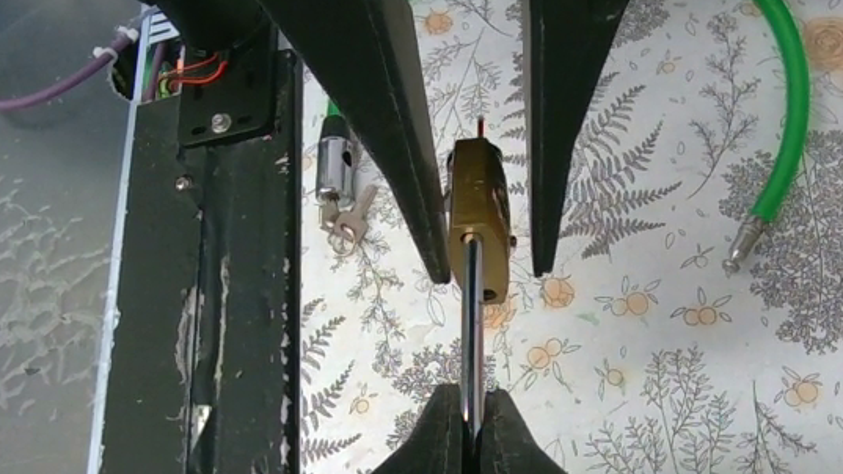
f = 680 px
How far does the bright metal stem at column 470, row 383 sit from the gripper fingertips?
Roughly 1.9 centimetres.
